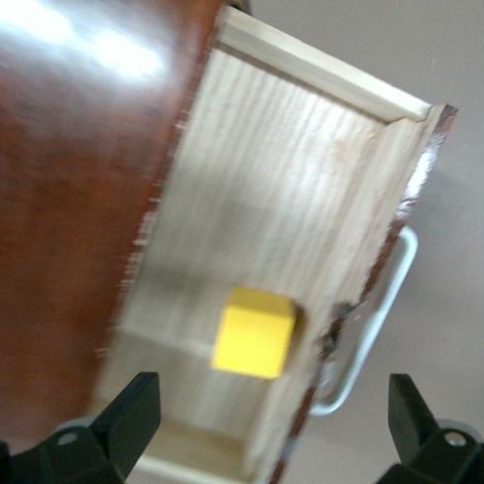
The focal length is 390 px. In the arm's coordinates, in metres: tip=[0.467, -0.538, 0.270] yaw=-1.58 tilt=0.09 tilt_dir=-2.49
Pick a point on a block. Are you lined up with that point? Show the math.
Block: pixel (254, 332)
Where the gripper would land: (275, 295)
Offset right in the image: about -0.016 m
Offset up in the image: about -0.020 m
Image right, in the arm's axes = (cos(yaw), sin(yaw)) = (cos(-1.58), sin(-1.58)) = (-0.009, -1.000)
Image up, in the arm's axes = (-sin(yaw), cos(yaw)) = (1.000, -0.009)
Move = offset right * image right + offset up * image up = -0.016 * (-0.009, -1.000) + (-0.020) * (1.000, -0.009) = (-0.020, 0.016) m
New position = tip + move = (0.467, -0.538) + (-0.020, 0.016) = (0.447, -0.522) m
Length of the move = sqrt((-0.020)^2 + 0.016^2) = 0.026 m
Lined up (within 0.02 m)? 0.026 >= 0.02, so no
